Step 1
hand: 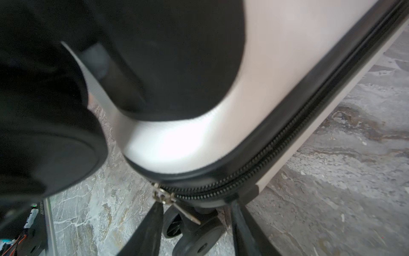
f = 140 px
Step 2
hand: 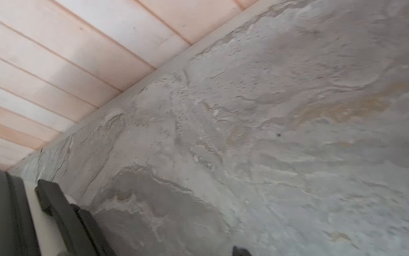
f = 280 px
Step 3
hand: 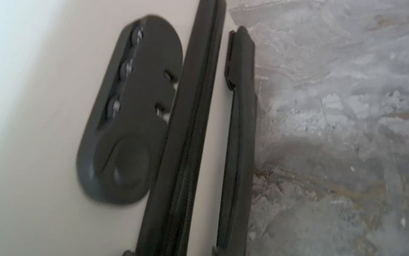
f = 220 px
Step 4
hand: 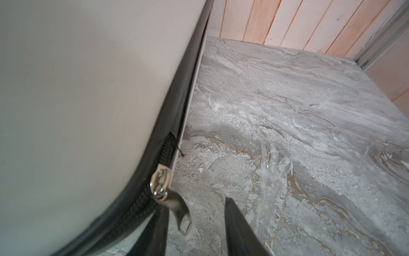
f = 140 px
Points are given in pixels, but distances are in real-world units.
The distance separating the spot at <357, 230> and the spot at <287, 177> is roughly 80 mm.
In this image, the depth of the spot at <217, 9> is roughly 401 mm.
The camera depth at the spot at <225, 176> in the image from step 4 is 183 mm.
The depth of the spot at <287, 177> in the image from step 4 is 189 mm.
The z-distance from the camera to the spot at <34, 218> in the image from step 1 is 303 mm.
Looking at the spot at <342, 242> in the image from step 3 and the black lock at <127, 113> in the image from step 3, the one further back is the spot at <342, 242> in the image from step 3.
